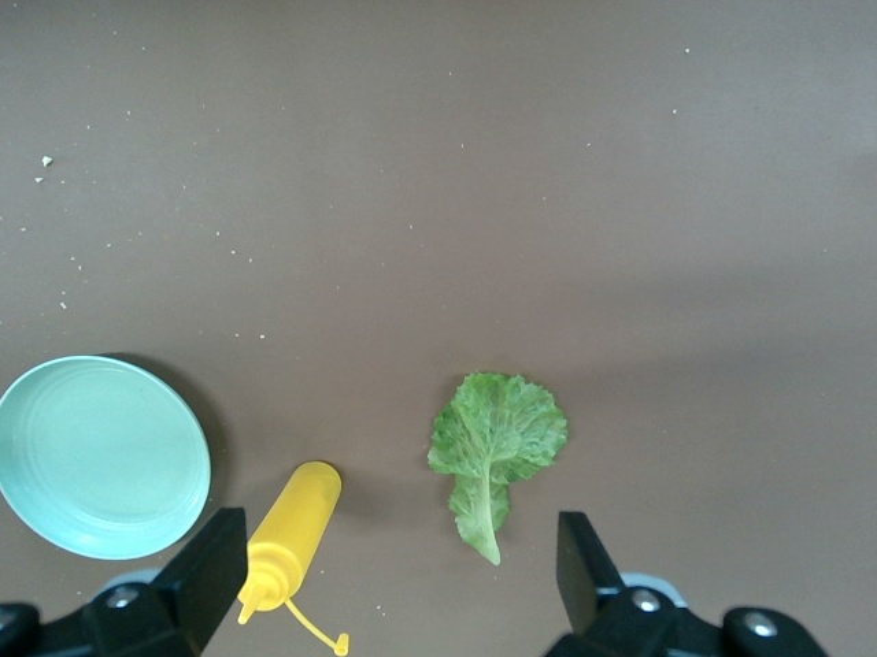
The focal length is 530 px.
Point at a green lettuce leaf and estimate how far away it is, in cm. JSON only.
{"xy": [500, 430], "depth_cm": 46.4}
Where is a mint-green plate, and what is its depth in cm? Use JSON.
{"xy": [104, 457], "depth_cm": 49.2}
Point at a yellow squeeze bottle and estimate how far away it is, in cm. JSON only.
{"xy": [281, 548], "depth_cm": 35.9}
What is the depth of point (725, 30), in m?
0.409
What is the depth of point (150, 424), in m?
0.482
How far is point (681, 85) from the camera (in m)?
0.418
